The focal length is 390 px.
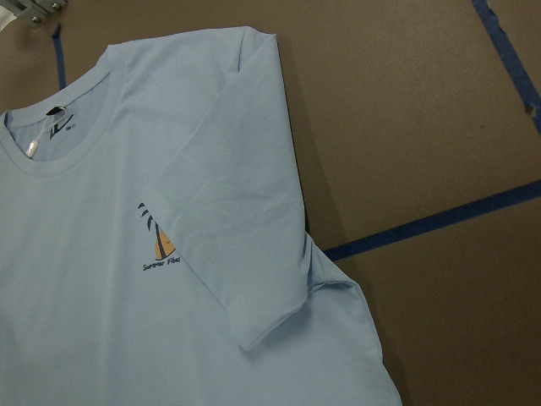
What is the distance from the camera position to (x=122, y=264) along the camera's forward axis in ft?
1.185

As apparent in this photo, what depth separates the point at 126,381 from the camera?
335 millimetres

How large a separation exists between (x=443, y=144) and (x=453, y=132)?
0.035ft

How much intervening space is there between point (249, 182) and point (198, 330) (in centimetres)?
12.8

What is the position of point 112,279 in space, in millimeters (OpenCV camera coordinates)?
(-147, 72, 362)

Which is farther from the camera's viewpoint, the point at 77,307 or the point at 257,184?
the point at 77,307

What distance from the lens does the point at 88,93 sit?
16.65 inches

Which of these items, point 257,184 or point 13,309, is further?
point 13,309

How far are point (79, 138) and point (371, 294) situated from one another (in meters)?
0.336

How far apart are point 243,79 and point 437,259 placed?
216 millimetres

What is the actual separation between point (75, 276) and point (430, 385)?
32.3 centimetres

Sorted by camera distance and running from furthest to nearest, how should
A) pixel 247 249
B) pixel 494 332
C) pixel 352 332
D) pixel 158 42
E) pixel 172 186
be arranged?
pixel 158 42, pixel 172 186, pixel 247 249, pixel 352 332, pixel 494 332

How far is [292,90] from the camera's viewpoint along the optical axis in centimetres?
33.2

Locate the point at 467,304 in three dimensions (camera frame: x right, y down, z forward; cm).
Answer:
(12.6, 6.6, 25.2)

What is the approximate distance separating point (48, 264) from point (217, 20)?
29.6cm

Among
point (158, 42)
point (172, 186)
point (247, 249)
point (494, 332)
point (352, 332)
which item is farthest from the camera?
point (158, 42)

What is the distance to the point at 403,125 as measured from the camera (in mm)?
290

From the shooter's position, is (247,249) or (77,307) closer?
(247,249)

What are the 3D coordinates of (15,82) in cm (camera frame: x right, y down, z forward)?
(-31.2, -14.5, 47.5)

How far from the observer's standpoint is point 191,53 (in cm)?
38.0

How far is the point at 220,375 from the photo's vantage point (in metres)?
0.304

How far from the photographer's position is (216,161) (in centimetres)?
34.2

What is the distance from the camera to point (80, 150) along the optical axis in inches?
16.17
